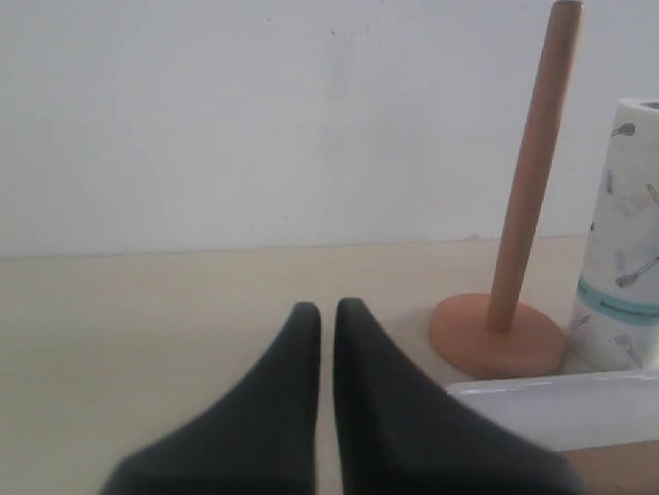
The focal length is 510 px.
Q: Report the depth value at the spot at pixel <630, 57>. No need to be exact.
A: roughly 26 in
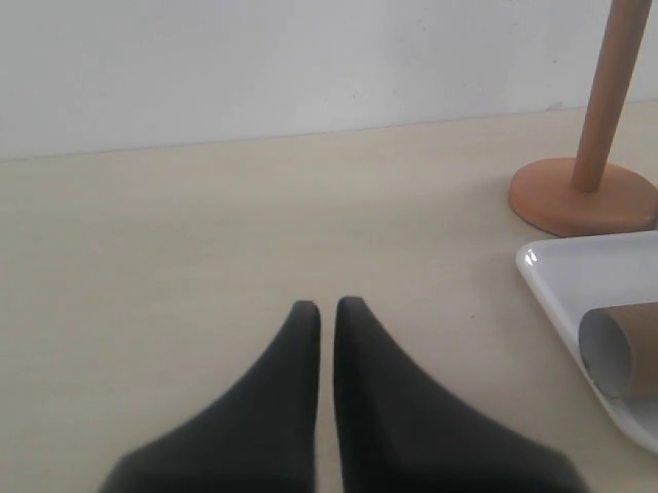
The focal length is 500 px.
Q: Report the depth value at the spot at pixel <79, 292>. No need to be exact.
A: roughly 17 in
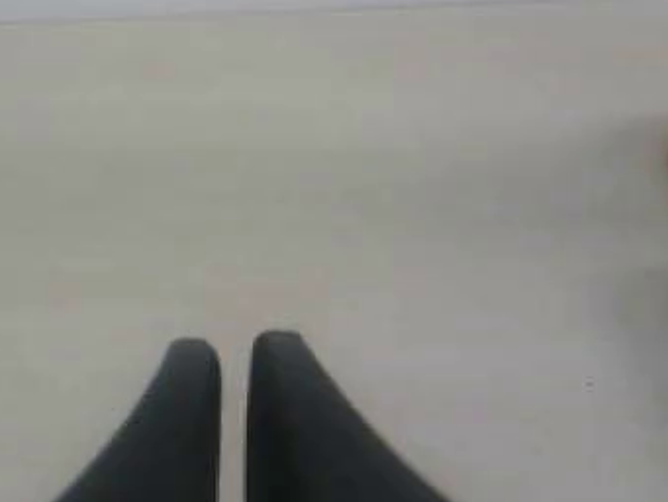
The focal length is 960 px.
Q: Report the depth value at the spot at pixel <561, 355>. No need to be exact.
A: roughly 15 in
